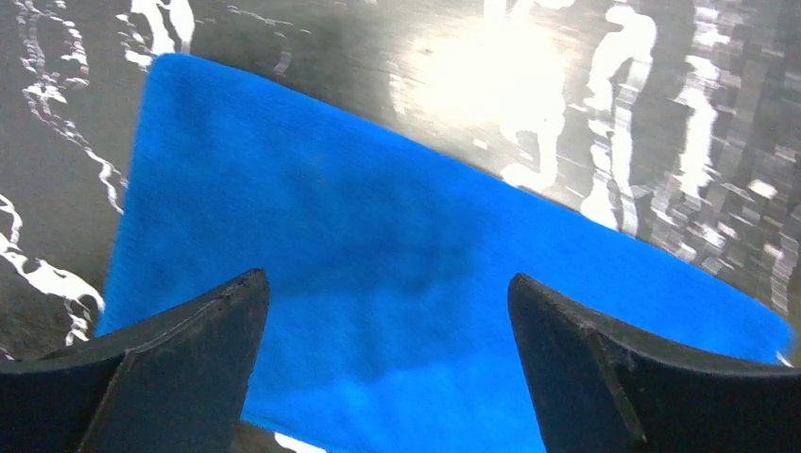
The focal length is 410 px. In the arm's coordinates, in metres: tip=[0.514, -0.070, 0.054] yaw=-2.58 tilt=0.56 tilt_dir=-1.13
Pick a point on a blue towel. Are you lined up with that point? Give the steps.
Blue towel: pixel (390, 236)
Spot straight below the gripper: (382, 250)
Offset right in the image ≈ 0.004 m
Offset up in the image ≈ 0.006 m
Image right, in the arm's axes = (cos(yaw), sin(yaw)) = (cos(-2.58), sin(-2.58)) = (-0.846, -0.533)
Image up, in the arm's axes = (-sin(yaw), cos(yaw)) = (0.533, -0.846)
Move = offset right · image right + offset up · image up = 0.004 · (-0.846, -0.533) + 0.006 · (0.533, -0.846) = (0.000, -0.007) m
Target = tip + move = (0.514, -0.070) + (0.000, -0.007) = (0.514, -0.077) m
Distance to move = √(0.000² + (-0.007)²) = 0.007 m
Lined up (within 0.02 m)? 0.007 < 0.02, so yes
